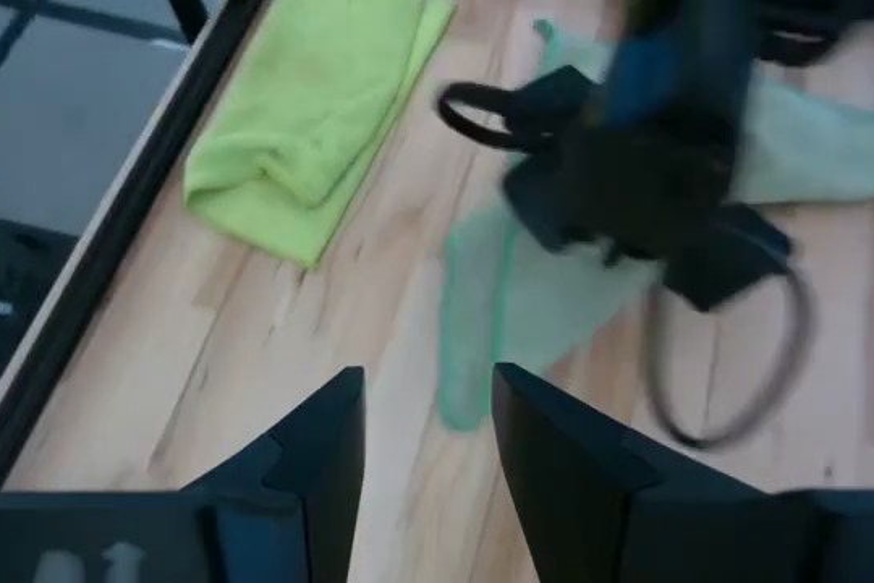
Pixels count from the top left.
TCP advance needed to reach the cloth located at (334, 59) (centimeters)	42.0
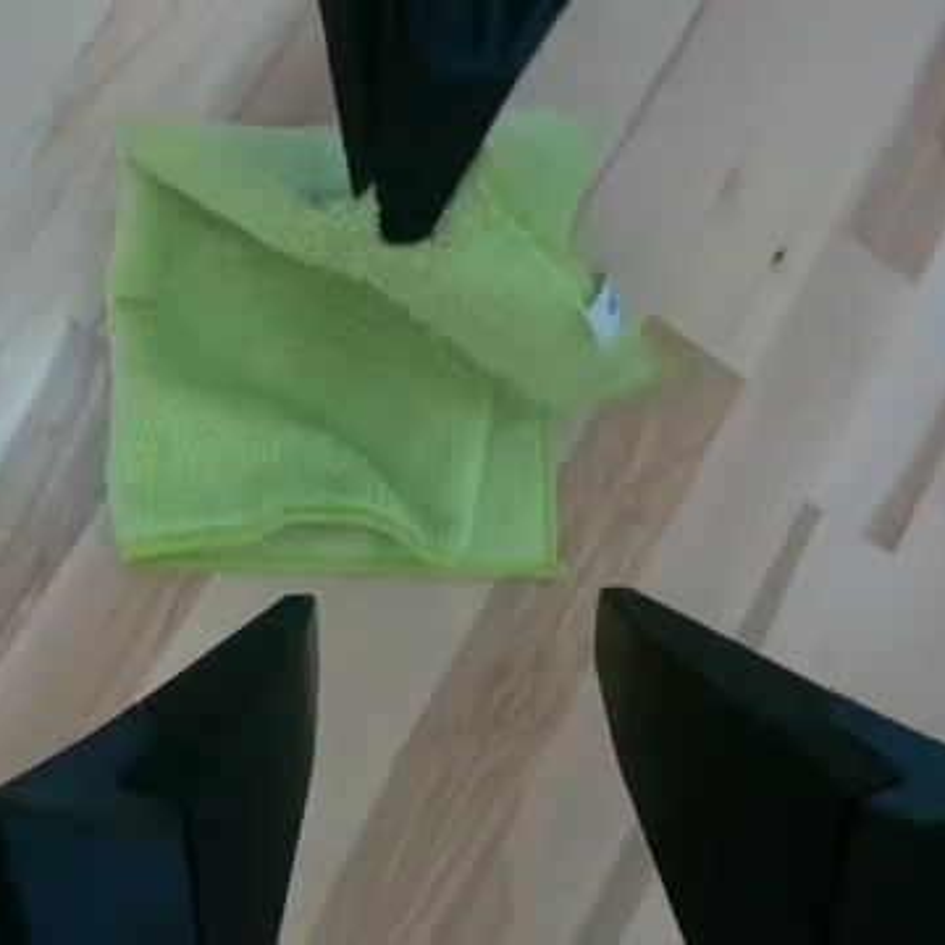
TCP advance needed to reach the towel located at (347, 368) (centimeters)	19.3
